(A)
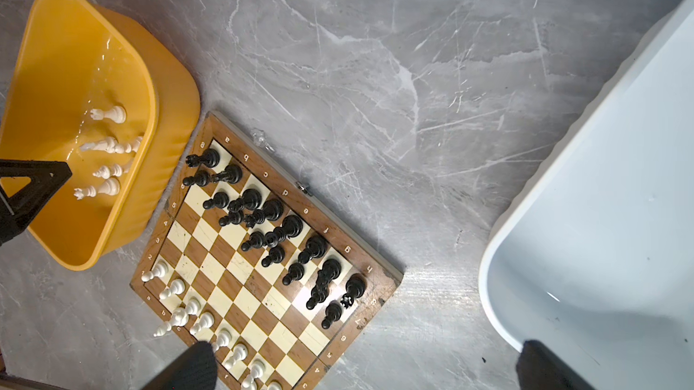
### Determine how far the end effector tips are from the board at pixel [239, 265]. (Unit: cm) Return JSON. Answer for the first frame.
{"result_cm": 26.7}

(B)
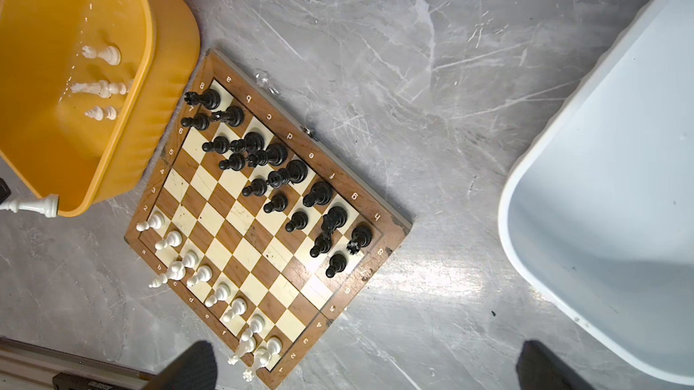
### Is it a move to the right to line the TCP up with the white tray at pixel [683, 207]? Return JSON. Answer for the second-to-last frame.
{"result": true}

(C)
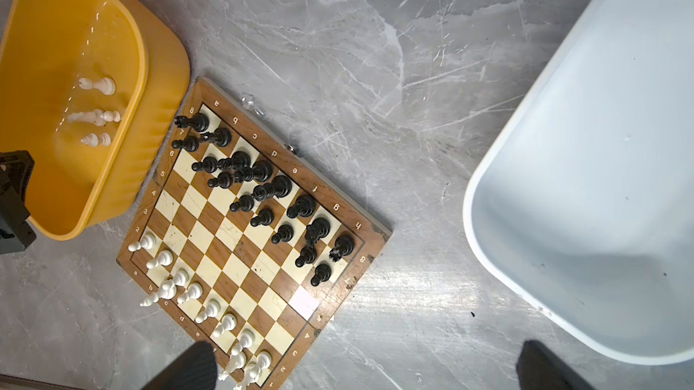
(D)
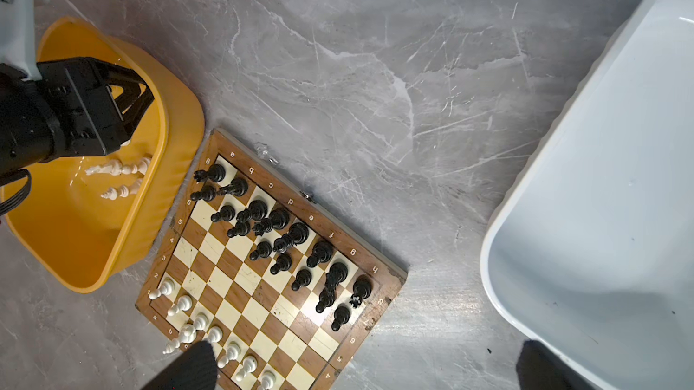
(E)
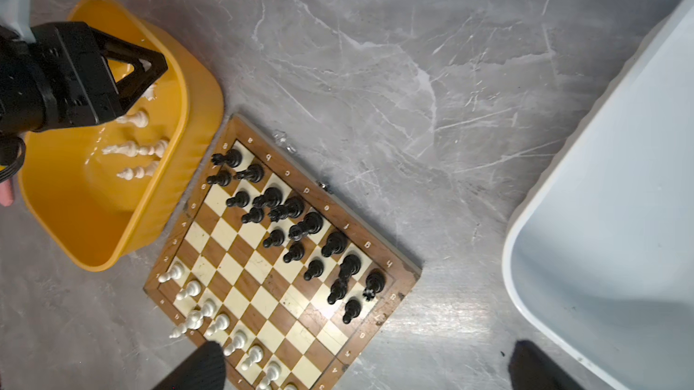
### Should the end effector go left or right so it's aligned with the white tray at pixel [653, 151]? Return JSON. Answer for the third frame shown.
{"result": "right"}

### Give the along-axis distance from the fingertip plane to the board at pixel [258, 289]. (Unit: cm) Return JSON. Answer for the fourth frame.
{"result_cm": 18.5}

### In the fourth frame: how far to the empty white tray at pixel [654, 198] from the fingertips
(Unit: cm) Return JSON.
{"result_cm": 26.9}

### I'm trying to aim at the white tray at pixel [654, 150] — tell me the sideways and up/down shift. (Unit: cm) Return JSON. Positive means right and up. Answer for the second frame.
{"right_cm": 20.1, "up_cm": 0.7}

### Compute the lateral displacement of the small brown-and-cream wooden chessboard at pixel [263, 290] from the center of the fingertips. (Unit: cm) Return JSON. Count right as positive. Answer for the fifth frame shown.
{"right_cm": -10.5}

